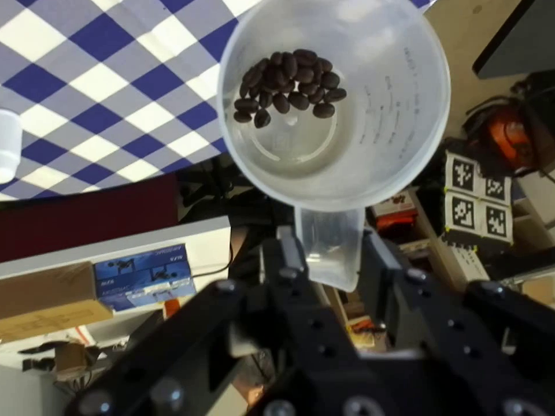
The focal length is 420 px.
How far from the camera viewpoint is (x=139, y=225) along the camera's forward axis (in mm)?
923

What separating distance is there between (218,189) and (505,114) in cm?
149.1

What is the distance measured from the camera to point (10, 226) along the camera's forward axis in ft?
2.867

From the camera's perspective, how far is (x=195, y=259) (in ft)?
3.358

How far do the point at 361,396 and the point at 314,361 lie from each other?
0.043ft

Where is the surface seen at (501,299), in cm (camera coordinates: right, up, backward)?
(6.0, -2.5, -12.0)

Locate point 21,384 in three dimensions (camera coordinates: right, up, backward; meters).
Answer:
(-0.796, -0.550, -1.266)

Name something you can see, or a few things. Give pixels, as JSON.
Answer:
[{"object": "jug", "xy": [384, 121]}]

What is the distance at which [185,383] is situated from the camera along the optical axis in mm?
92

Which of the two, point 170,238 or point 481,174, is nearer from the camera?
point 170,238

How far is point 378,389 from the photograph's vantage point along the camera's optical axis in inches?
3.11

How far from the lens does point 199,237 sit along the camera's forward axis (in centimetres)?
92.3

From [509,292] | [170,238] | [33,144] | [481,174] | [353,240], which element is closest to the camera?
[509,292]

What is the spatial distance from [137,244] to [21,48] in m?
0.572

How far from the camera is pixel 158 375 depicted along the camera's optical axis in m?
0.087

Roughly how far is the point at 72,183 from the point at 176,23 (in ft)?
0.927

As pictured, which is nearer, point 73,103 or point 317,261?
point 317,261

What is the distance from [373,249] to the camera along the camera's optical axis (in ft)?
0.486
